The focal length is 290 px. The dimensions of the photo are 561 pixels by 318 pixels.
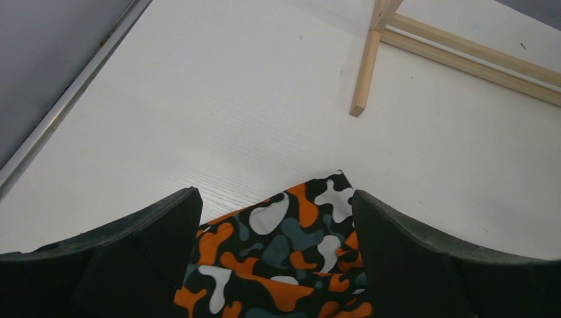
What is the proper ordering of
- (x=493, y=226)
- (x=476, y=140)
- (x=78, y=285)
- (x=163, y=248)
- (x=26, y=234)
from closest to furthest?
1. (x=78, y=285)
2. (x=163, y=248)
3. (x=26, y=234)
4. (x=493, y=226)
5. (x=476, y=140)

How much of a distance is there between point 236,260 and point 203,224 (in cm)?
4.9

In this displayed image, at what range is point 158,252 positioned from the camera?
3.98 inches

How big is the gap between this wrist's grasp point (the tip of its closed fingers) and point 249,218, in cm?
16.2

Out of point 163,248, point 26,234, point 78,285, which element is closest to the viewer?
point 78,285

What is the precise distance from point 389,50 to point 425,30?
0.05 m

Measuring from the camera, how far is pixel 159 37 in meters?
0.35

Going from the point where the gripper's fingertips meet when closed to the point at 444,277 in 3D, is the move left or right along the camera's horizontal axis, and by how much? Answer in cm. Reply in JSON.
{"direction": "right", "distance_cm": 3.9}

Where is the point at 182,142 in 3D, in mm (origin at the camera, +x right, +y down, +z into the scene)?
(-113, -22, 317)

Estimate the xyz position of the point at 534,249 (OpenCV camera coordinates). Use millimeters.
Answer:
(311, 108, 352)

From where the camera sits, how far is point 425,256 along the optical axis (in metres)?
0.07

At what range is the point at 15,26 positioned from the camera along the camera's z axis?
10.90 inches

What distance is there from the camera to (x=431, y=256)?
6.8 centimetres

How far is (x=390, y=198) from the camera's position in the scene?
339 millimetres

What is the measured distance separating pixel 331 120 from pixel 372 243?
258mm

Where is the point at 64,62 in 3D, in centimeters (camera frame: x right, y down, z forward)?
(-26.8, -12.1, 34.5)

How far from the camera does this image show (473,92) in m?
0.41

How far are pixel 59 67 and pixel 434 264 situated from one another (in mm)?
435

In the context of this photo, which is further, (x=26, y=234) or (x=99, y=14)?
(x=99, y=14)

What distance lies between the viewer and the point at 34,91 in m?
0.32

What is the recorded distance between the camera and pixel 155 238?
9.9 centimetres

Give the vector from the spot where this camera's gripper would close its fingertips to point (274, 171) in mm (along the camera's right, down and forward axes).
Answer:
(-7, -6, 175)

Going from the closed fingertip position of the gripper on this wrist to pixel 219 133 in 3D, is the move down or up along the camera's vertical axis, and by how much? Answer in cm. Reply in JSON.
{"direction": "up", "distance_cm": 4.9}

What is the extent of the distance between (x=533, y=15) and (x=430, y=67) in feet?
0.85

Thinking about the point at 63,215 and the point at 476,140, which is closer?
the point at 63,215

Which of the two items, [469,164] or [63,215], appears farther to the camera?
[469,164]

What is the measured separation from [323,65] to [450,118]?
18.8 centimetres
